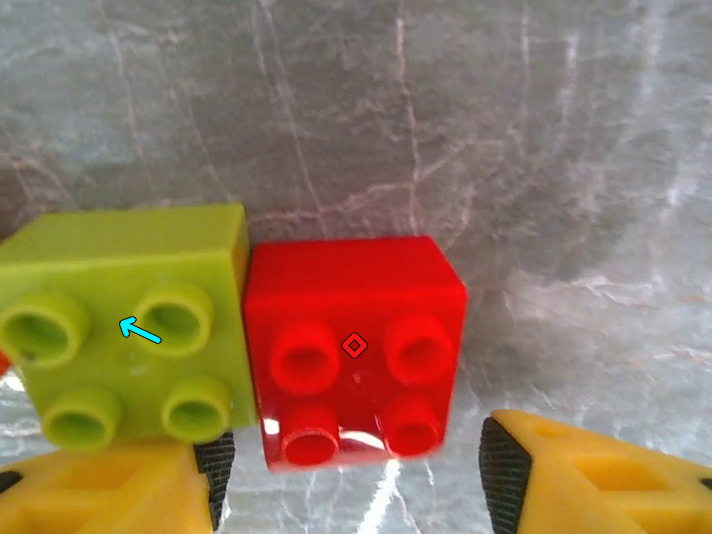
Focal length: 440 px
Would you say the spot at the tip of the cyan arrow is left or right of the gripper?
Left.
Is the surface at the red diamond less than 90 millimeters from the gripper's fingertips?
Yes.
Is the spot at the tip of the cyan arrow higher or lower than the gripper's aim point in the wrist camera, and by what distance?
Move 40 millimeters up.
